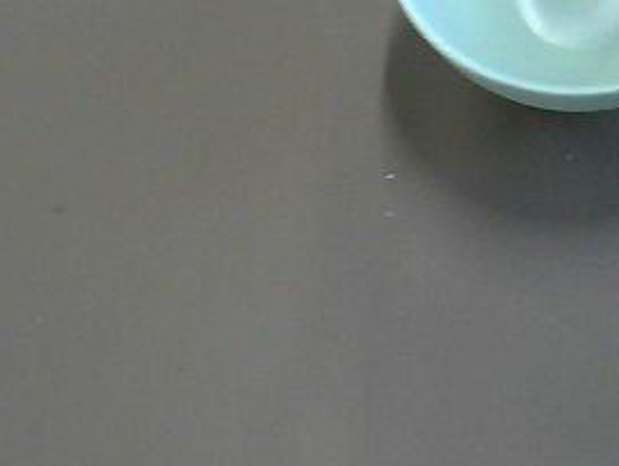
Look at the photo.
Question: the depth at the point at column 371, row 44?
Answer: 407 mm.

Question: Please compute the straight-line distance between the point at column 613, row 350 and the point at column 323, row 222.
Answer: 114 mm.

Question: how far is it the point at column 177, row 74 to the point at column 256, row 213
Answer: 69 mm.

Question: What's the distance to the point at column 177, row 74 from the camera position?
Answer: 426 mm.

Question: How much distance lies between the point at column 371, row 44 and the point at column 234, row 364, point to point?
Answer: 131 mm.

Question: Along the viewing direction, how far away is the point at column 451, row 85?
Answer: 394 mm.

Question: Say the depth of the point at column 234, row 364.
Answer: 387 mm.

